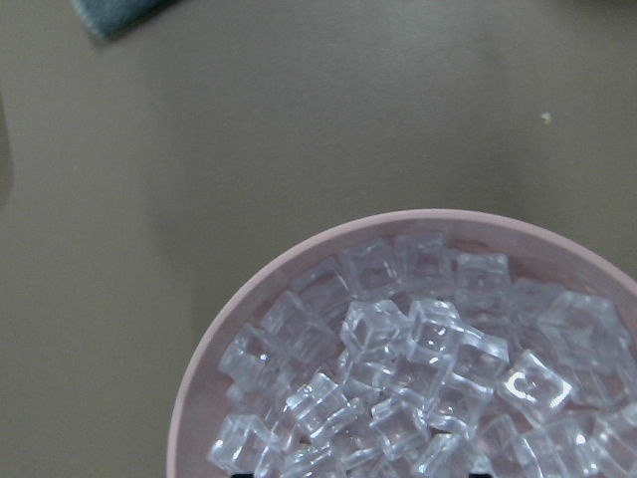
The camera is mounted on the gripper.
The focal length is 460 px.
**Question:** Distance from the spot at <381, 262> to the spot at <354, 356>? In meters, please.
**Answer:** They're about 0.048 metres apart.

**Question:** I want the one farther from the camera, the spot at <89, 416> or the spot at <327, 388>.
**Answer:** It's the spot at <89, 416>.

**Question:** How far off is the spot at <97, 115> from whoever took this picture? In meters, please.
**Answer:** Looks like 0.288 metres.

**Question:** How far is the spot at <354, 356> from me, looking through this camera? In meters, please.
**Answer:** Roughly 0.209 metres from the viewpoint.

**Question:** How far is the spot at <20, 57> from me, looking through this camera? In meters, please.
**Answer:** The depth is 0.296 metres.

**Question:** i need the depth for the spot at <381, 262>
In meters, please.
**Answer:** That's 0.191 metres.

